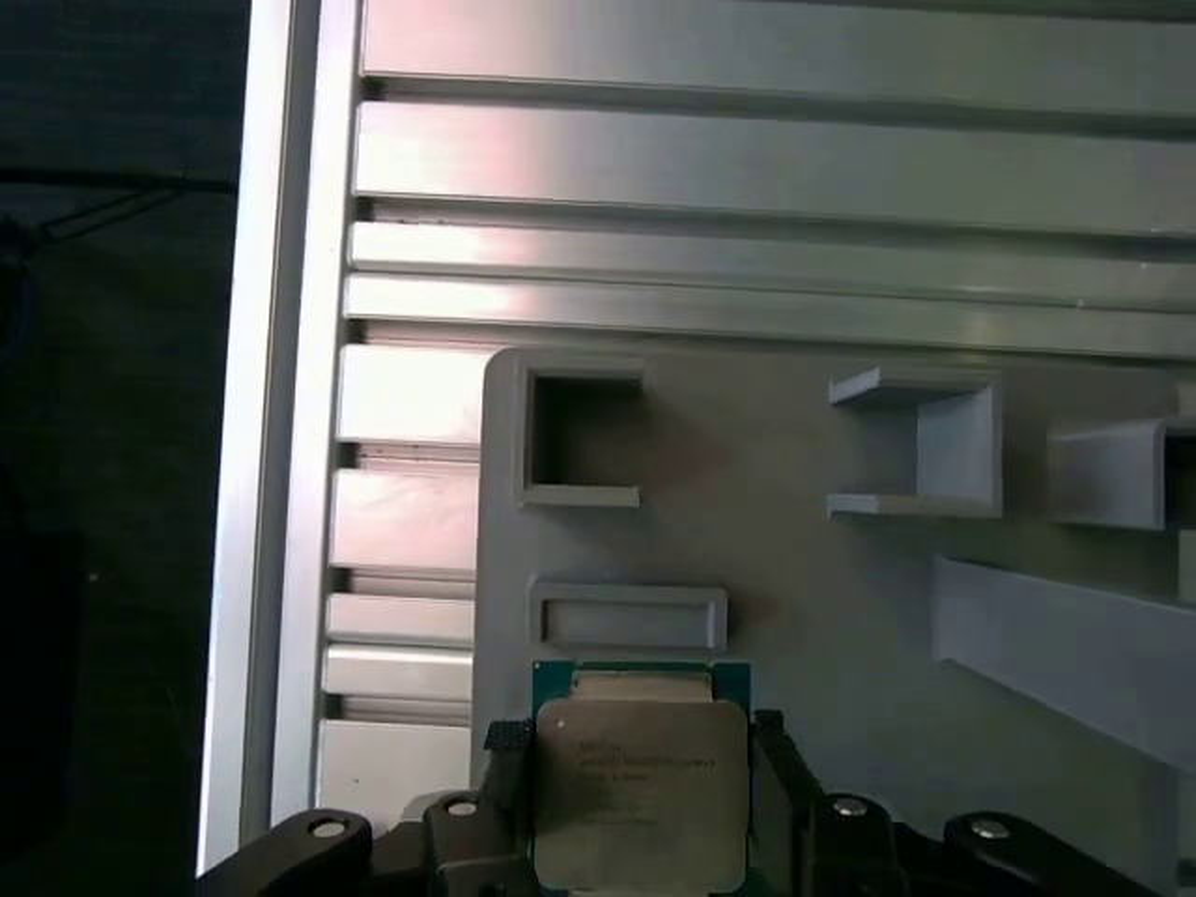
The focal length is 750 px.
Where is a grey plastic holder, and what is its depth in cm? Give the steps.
Pixel: (1118, 475)
Opposite edges: (1122, 423), (1122, 526)
Size in the image = 526 - 423 = 103 px
True size: about 2.8 cm
Distance from the camera = focal length * true size / size in the image = 750 * 2.8 / 103 = 20.4 cm
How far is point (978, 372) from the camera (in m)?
0.190
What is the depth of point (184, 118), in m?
1.134
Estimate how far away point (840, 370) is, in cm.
23.0
